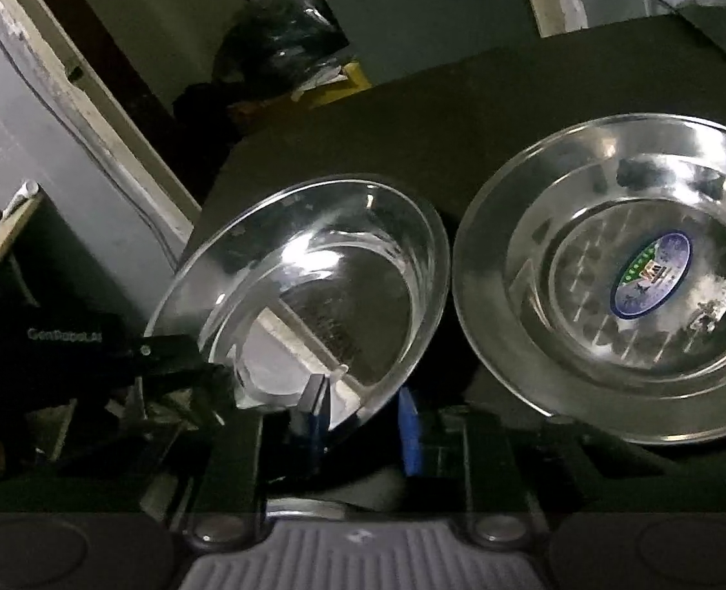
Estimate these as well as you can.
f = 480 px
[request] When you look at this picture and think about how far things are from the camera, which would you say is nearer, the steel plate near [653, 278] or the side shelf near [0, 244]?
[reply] steel plate
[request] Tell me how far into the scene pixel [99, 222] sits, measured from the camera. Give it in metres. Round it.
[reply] 0.85
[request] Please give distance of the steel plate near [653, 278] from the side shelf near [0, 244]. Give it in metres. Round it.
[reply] 0.97
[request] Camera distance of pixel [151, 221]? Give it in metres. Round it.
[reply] 0.85
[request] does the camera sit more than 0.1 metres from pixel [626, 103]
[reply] Yes.
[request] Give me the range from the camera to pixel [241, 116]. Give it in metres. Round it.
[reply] 1.53
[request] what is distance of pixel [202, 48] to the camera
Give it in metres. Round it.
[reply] 1.49
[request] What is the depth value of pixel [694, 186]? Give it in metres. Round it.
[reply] 0.16
